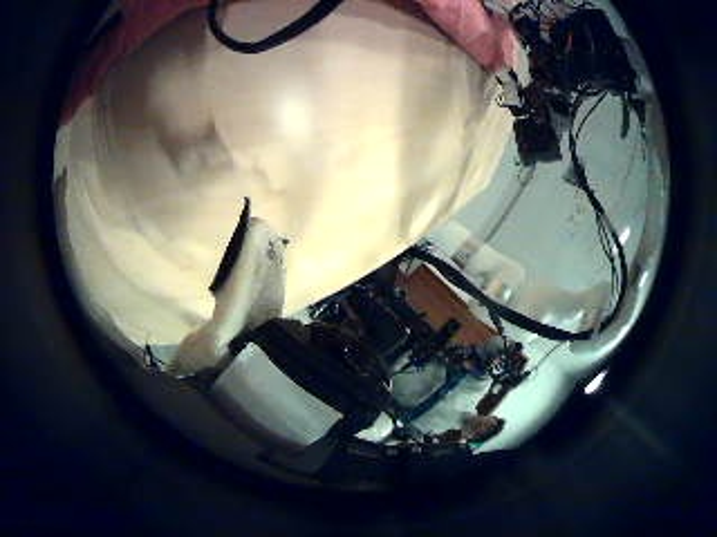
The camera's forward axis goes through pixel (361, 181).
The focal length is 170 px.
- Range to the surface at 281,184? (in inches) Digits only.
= 4.4
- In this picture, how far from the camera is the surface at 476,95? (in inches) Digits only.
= 8.1
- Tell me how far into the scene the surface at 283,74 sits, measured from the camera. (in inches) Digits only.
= 3.1
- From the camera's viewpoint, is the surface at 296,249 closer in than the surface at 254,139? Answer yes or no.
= No.
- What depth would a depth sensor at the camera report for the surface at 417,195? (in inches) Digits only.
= 9.5
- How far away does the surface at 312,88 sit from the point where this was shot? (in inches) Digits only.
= 3.6
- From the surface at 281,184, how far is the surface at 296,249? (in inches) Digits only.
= 3.0
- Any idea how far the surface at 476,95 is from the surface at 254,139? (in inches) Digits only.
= 11.2
